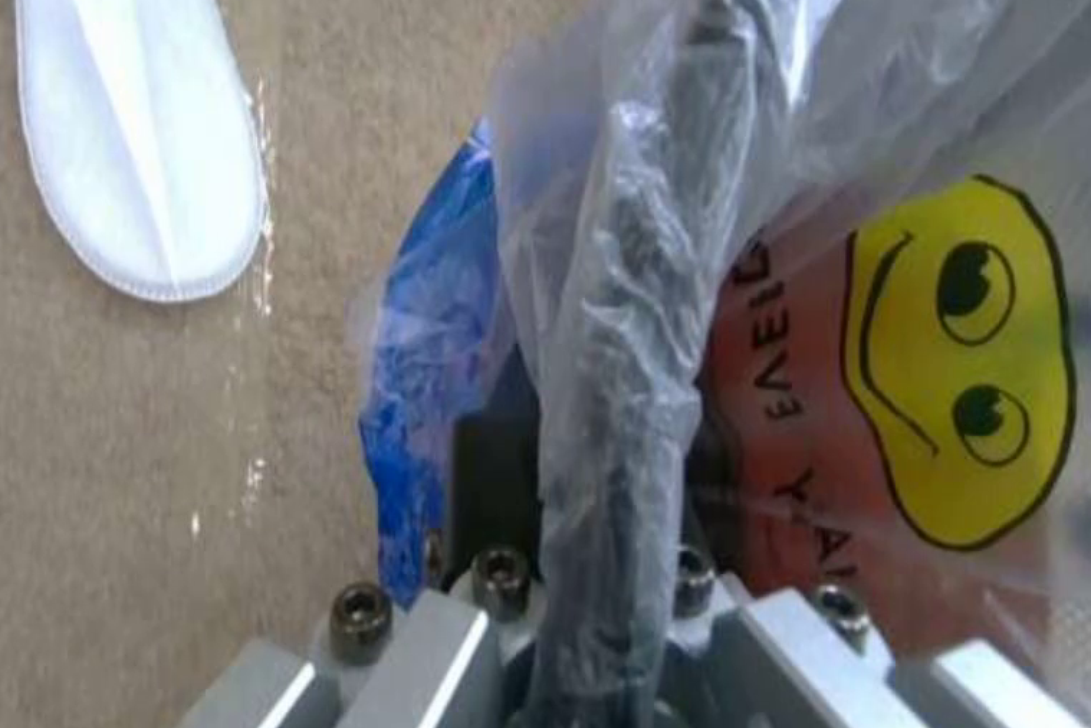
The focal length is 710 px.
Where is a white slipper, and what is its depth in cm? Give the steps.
Position in the image: (138, 130)
Edges: (20, 105), (236, 68)
Size in pixels = √((236 − 20)² + (105 − 68)²) = 219 px
Real size ≈ 10.7 cm
Depth = focal length × real size / size in pixels = 710 × 10.7 / 219 = 34.7 cm
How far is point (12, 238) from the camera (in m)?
0.314
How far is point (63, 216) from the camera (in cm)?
32.4
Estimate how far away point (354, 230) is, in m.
0.414
